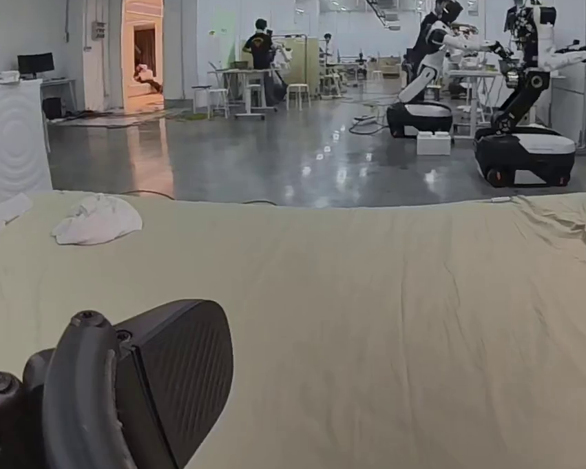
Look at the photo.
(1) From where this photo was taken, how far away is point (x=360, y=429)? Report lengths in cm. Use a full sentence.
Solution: From the viewpoint of this photo, point (x=360, y=429) is 41.6 cm away.
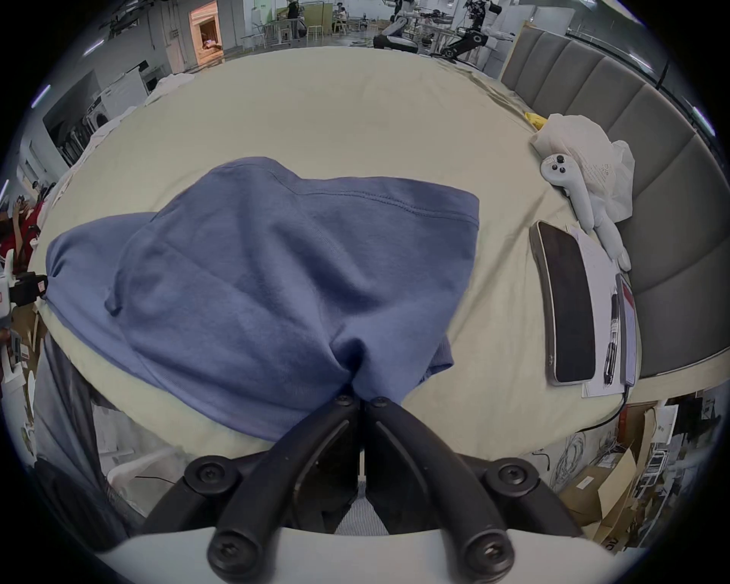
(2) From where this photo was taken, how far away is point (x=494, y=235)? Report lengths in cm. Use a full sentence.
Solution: From the viewpoint of this photo, point (x=494, y=235) is 16.1 cm away.
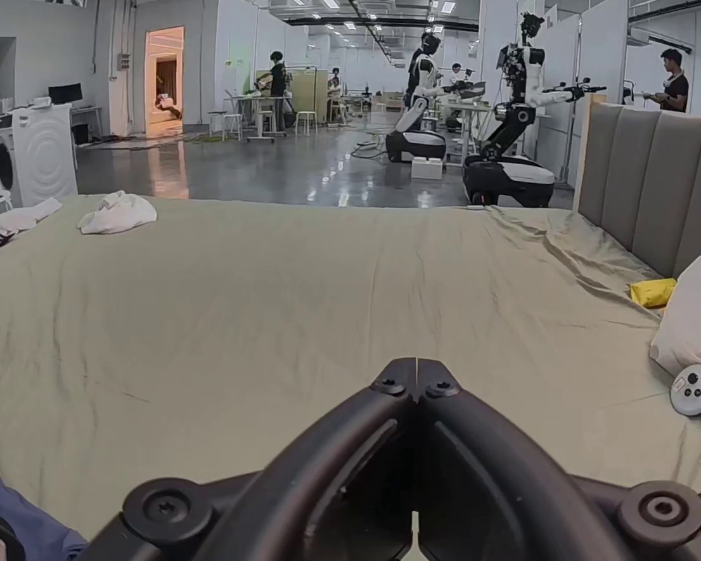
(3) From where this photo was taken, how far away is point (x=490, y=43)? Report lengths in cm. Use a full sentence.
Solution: From the viewpoint of this photo, point (x=490, y=43) is 449.4 cm away.
